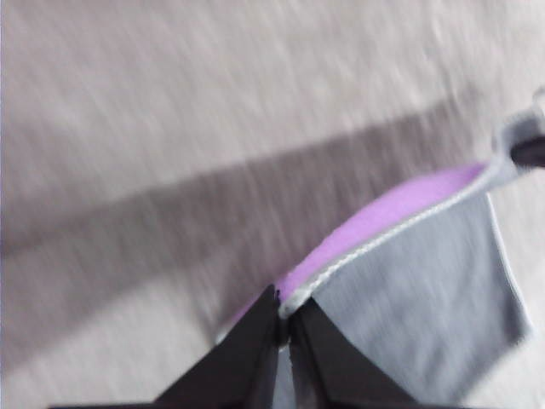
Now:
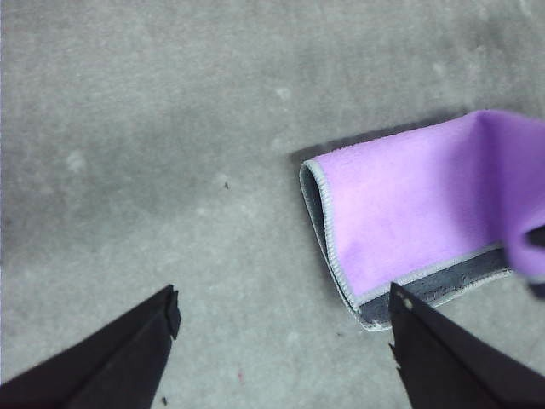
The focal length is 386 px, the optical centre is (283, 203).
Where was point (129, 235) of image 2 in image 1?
out of view
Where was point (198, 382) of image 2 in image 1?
out of view
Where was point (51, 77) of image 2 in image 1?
out of view
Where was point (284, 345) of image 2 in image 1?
out of view
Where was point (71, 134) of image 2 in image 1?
out of view
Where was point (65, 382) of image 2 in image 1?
on the gripper
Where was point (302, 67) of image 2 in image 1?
[233, 255]
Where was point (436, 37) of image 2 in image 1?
[384, 158]
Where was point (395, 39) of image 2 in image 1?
[342, 175]
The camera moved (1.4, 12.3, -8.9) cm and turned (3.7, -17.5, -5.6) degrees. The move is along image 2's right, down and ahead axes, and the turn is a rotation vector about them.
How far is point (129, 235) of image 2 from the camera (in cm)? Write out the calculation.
In image 1: out of view, so can't triangulate
Depth by eye ≈ 21.4 cm
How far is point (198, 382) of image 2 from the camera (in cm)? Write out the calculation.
In image 1: out of view, so can't triangulate
Depth by eye ≈ 22.4 cm
